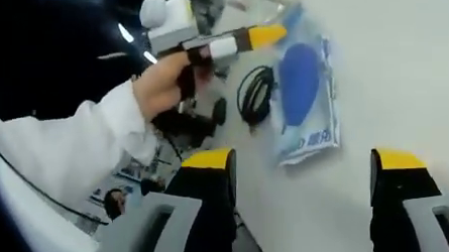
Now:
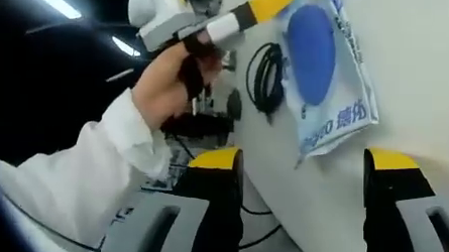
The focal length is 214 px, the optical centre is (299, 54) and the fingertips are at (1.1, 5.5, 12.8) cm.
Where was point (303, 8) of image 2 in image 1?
[298, 45]
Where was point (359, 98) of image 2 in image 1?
[327, 126]
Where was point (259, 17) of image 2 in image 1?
[255, 45]
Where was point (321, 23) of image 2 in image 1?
[311, 61]
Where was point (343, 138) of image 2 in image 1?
[309, 154]
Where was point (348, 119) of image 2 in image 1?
[317, 140]
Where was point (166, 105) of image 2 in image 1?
[163, 103]
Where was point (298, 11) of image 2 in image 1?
[293, 46]
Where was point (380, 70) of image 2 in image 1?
[349, 108]
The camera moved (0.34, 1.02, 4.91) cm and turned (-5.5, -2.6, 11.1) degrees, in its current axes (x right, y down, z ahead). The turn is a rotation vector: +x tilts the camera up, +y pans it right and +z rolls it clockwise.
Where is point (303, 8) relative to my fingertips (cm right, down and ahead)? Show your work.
Same point in image 1: (298, 45)
Lens distortion: small
With the camera's turn undone = (298, 45) rotated by (5.5, 2.6, -11.1) degrees = (304, 24)
Disparity in y = 24 - 8 = 16 px
Pixels from centre = 24 - 54 = -30 px
Depth = (focal length · move down - pixels from centre · move ahead) / disparity = (214 · 1.02 - (-30) · 4.91) / 16 = (218.28 - (-147.3)) / 16 = 365.58 / 16 = 22.8 cm
Right of the camera = (x - centre x) · depth / focal length = (303 - 299) · 22.8 / 214 = 0.4 cm
Down from the camera = (y - centre y) · depth / focal length = (8 - 54) · 22.8 / 214 = -4.9 cm
From the fingertips = (right, down, depth) - fingertips = (0.4, -4.9, 22.8) - (1.1, 5.5, 12.8) = (-0.7, -10.4, 10.0) cm
Between the fingers? no
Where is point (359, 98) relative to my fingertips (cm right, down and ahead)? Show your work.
Same point in image 1: (327, 126)
Lens distortion: small
With the camera's turn undone = (327, 126) rotated by (5.5, 2.6, -11.1) degrees = (347, 97)
Disparity in x = 347 - 359 = -12 px
Pixels from centre = 347 - 299 = 48 px
Depth = (focal length · move right - pixels from centre · move ahead) / disparity = (214 · 0.34 - 48 · 4.91) / (-12) = (72.76 - 235.68) / (-12) = -162.92 / (-12) = 13.6 cm
Right of the camera ≈ 4.0 cm
Down from the camera ≈ 2.9 cm
From the fingertips = (right, down, depth) - fingertips = (4.0, 2.9, 13.6) - (1.1, 5.5, 12.8) = (2.9, -2.6, 0.8) cm
Between the fingers? no
